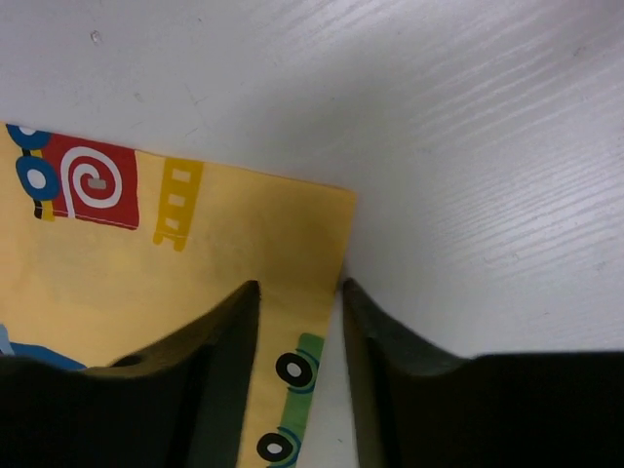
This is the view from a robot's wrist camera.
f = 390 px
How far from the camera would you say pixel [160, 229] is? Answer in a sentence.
Pixel [160, 229] is at a depth of 15.0 centimetres.
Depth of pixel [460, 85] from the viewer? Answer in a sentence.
The depth at pixel [460, 85] is 11.3 centimetres.
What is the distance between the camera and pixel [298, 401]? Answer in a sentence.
Along the camera's viewing axis, pixel [298, 401] is 18.2 centimetres out.
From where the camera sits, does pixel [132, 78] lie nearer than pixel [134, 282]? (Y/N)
Y
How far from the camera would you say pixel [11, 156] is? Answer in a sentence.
The camera is separated from pixel [11, 156] by 14.5 centimetres.
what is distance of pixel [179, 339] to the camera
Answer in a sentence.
The distance between the lens and pixel [179, 339] is 8.8 centimetres.
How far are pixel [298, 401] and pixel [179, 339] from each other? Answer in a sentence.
The vector from pixel [298, 401] to pixel [179, 339] has a length of 11.1 centimetres.
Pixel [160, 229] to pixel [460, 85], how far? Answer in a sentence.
distance from pixel [160, 229] to pixel [460, 85] is roughly 11.7 centimetres
